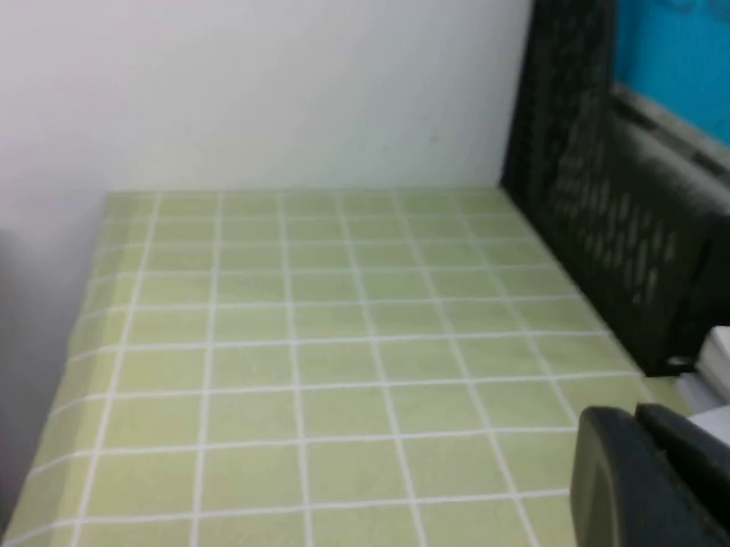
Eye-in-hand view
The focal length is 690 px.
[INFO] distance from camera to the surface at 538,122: 54.1 cm.
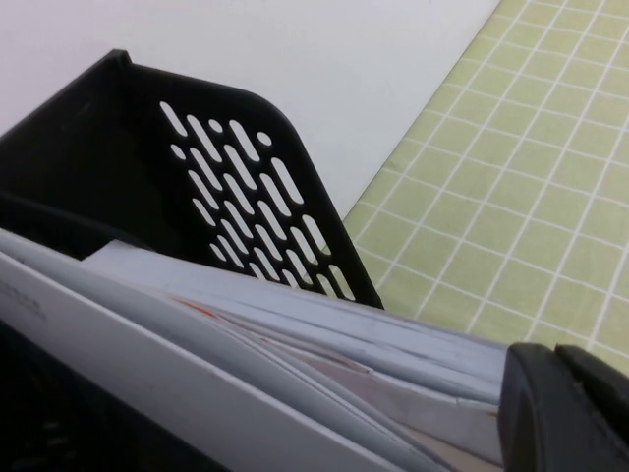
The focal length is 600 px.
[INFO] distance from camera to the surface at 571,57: 69.6 cm.
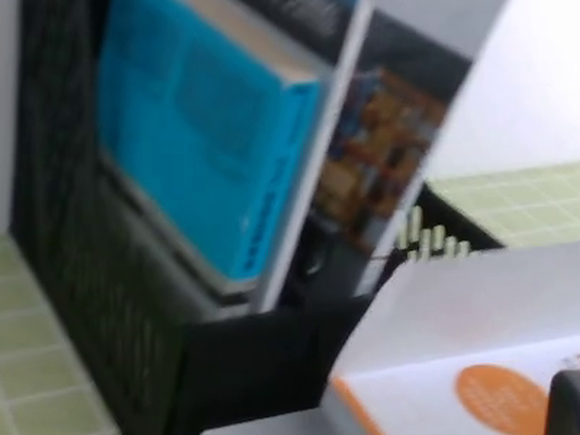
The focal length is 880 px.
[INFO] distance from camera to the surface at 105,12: 52.9 cm.
